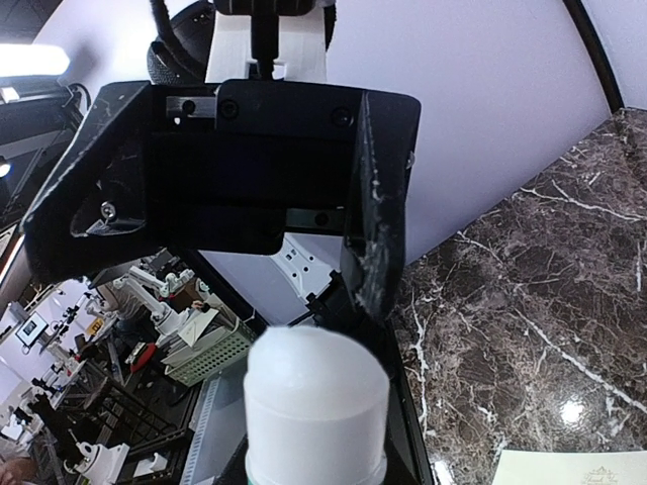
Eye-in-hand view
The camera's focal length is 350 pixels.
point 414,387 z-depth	43 cm.
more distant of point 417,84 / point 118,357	Point 118,357.
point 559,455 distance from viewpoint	23 cm.
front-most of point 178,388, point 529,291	Point 529,291.
